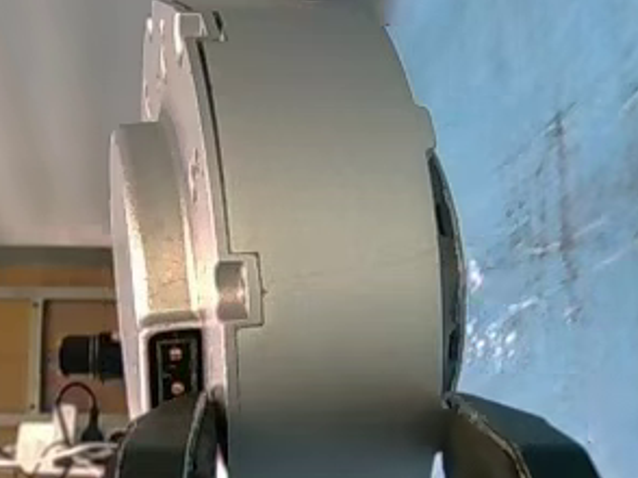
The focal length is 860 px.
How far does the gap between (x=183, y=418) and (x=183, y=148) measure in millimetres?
36

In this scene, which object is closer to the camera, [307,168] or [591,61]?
[307,168]

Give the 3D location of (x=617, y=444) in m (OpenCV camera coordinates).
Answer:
(0.079, 0.054, 0.230)

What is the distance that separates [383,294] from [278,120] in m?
0.02

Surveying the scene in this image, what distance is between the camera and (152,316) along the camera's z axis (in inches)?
4.17

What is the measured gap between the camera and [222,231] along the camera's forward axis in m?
0.09

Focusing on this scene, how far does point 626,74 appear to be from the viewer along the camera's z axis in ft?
0.78

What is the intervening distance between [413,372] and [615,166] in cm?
16.6

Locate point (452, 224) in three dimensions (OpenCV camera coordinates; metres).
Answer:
(0.015, -0.001, 0.103)

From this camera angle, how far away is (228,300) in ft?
0.30

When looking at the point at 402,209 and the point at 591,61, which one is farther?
the point at 591,61

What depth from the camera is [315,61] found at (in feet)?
0.35

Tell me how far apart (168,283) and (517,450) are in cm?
4.9

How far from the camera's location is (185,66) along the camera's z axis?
104mm

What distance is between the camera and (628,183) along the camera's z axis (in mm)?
235

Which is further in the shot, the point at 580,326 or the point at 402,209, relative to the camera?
the point at 580,326

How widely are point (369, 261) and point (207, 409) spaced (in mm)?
24

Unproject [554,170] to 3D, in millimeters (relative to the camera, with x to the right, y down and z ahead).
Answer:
(72, -20, 275)

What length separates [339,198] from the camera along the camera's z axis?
96 millimetres

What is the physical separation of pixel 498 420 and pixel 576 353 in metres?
0.18

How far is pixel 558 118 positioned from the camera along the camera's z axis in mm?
275
